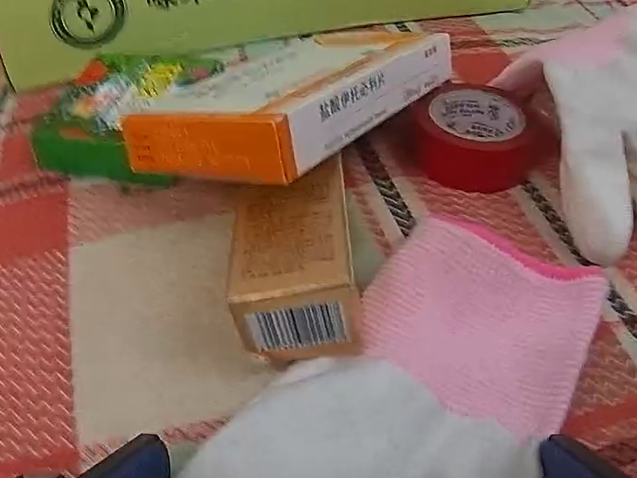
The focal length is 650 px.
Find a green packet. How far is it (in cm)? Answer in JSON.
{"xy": [79, 141], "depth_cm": 22.2}
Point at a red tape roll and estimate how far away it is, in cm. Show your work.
Position in the image: (473, 133)
Edges: (417, 138), (535, 138)
Size in pixels = 535 − 417 = 118 px
Actual size ≈ 4.2 cm
Distance = focal length × actual size / size in pixels = 650 × 4.2 / 118 = 23.1 cm
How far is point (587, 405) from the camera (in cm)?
16.5
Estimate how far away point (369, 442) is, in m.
0.140
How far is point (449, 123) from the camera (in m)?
0.224
